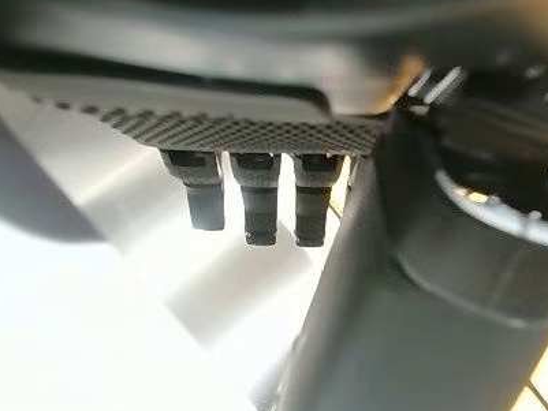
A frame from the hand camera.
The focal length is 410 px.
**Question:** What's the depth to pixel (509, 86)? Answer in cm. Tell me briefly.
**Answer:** Looking through the camera, pixel (509, 86) is about 5.3 centimetres away.

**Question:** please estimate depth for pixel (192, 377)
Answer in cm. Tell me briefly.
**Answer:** Along the camera's viewing axis, pixel (192, 377) is 6.4 centimetres out.

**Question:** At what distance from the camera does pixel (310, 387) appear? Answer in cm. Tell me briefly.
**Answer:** Measured from the camera, pixel (310, 387) is 6.6 centimetres away.

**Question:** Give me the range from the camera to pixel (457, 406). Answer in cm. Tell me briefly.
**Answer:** Pixel (457, 406) sits 5.5 centimetres from the camera.

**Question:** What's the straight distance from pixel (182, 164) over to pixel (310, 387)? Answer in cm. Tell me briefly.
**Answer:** Between pixel (182, 164) and pixel (310, 387), the distance is 7.5 centimetres.

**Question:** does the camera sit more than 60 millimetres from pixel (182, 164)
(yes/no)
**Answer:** yes

